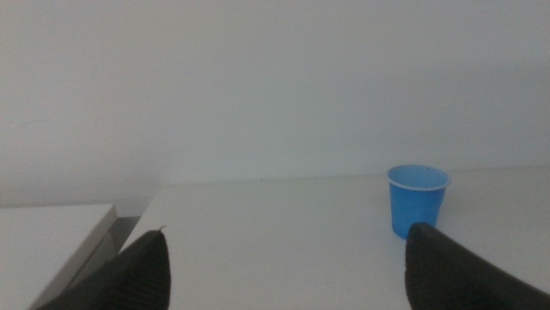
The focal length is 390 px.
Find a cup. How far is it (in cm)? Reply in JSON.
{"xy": [411, 205], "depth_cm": 44.7}
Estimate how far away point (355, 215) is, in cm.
52.9
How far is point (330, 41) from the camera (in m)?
0.574
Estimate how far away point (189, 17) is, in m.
0.562
